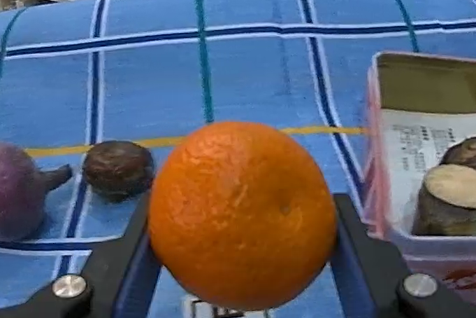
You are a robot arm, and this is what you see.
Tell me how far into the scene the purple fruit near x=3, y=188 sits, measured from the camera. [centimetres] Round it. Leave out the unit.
17
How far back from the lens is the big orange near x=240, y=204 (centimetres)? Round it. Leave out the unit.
9
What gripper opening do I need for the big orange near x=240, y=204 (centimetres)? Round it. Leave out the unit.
4
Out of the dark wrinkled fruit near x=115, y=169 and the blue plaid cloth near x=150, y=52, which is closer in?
dark wrinkled fruit
